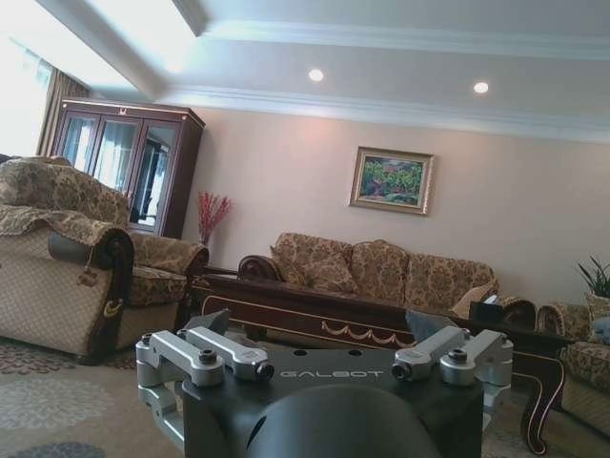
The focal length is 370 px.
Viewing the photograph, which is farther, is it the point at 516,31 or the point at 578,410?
the point at 516,31

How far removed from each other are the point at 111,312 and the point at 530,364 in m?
1.941

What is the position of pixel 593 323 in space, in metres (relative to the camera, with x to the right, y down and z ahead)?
(1.722, 0.544, 2.170)

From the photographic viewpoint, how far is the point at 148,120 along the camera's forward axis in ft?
13.069

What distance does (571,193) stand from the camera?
141.88 inches

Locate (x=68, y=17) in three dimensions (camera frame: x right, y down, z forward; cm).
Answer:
(-196.2, -181.0, 314.0)

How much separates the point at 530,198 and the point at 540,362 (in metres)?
2.547

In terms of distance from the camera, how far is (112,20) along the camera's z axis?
3.353 m

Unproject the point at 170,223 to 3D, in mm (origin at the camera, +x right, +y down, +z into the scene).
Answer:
(-1360, -80, 3914)

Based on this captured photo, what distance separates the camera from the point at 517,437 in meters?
1.735

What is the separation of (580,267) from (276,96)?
346.0 centimetres

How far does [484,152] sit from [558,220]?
3.151 ft

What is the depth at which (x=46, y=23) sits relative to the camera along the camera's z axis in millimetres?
3276

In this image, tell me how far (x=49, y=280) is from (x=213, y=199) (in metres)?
2.366

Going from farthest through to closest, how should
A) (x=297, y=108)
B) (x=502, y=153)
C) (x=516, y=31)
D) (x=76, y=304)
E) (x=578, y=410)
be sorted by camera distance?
(x=297, y=108), (x=502, y=153), (x=516, y=31), (x=578, y=410), (x=76, y=304)

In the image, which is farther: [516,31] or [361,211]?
[361,211]

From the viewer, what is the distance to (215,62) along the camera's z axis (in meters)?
3.793

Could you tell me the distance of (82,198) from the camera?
233.0 cm

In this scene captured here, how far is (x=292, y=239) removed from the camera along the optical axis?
3701 mm

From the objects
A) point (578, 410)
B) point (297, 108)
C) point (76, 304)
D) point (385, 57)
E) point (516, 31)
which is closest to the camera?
point (76, 304)

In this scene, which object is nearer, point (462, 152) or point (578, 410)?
point (578, 410)

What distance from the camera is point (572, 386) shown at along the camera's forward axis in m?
2.163

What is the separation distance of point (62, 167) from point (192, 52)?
2.034m
